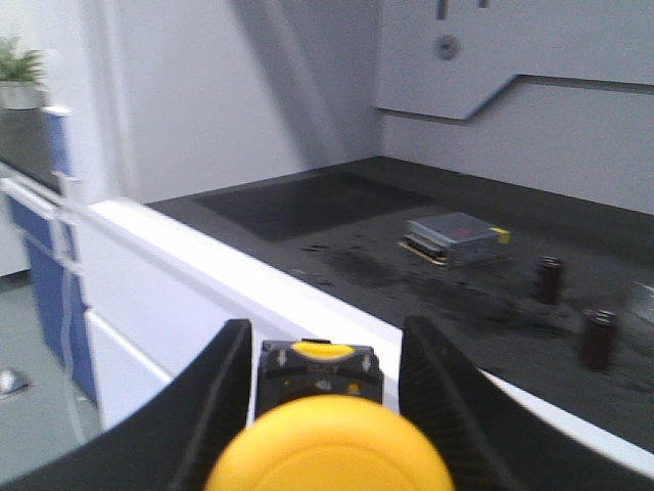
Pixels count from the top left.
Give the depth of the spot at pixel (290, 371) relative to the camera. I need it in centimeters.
about 11.2 centimeters
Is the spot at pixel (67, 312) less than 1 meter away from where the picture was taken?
nope
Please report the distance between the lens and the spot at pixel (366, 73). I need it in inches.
about 51.0 inches
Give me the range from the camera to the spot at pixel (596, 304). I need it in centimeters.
about 64.0 centimeters
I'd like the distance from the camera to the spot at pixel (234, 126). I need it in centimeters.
about 104.2 centimeters
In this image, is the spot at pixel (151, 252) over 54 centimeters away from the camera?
yep
